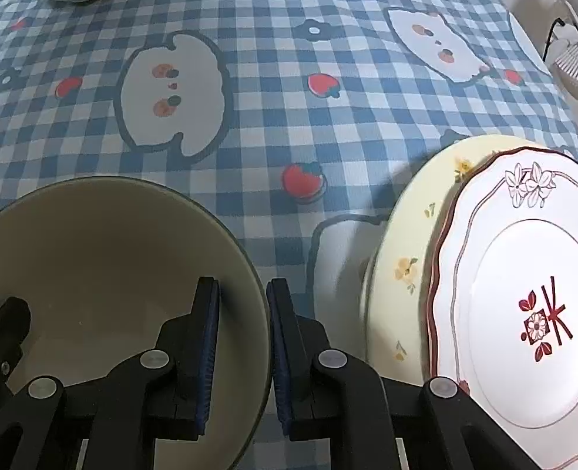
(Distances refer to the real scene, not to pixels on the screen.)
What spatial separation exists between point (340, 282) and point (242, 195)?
0.228 ft

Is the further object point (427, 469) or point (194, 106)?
point (194, 106)

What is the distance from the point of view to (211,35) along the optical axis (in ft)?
0.78

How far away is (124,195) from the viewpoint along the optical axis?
123mm

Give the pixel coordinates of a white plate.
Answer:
(547, 312)

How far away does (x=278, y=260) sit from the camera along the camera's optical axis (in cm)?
18.2

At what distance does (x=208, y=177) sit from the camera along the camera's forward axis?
0.639 feet

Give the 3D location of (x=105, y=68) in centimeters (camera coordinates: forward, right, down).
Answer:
(22.0, -13.2, -12.1)

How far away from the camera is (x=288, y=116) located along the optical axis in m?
0.22

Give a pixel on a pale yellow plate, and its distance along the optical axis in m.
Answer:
[405, 258], 0.143 m

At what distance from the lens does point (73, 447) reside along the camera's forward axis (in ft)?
0.20

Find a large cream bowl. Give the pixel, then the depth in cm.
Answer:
[90, 258], 13.4 cm

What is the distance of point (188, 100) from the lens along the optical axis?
0.701 feet

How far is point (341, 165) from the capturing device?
205 millimetres

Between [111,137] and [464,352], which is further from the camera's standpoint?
[111,137]

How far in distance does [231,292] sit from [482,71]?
280mm

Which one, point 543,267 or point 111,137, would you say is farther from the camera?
point 111,137

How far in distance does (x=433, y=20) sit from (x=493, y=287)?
0.25 m

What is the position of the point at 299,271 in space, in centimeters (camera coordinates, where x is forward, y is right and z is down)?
(18.1, 0.5, 1.8)

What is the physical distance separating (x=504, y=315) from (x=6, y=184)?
0.30 meters
